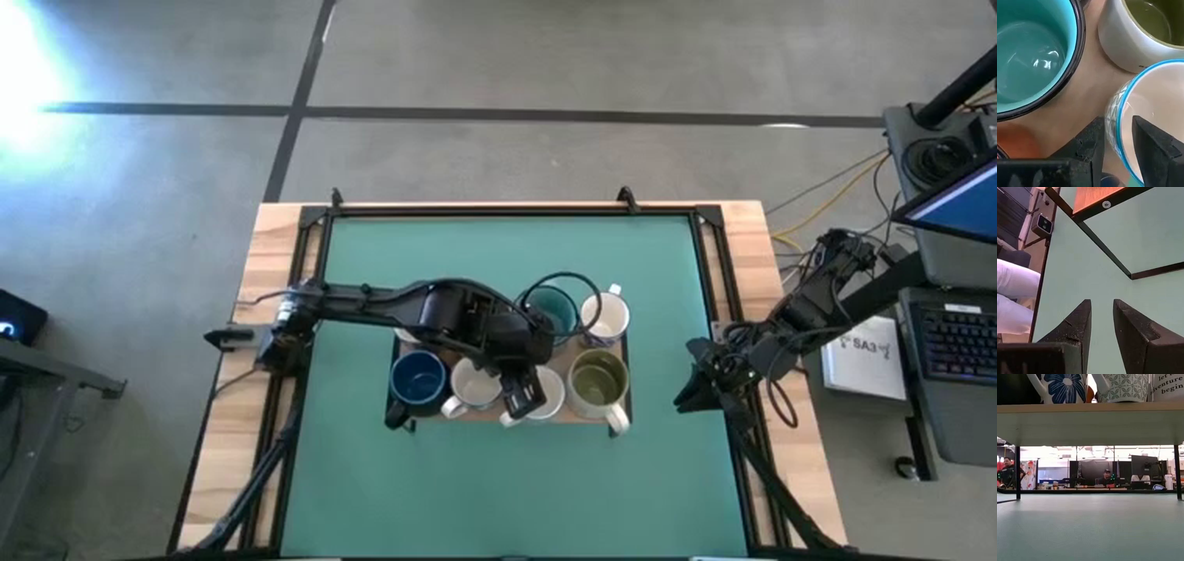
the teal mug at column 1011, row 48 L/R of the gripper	left
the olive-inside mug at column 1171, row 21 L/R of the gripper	right
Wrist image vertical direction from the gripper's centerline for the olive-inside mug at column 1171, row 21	up
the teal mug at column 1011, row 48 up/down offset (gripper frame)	up: 4 cm
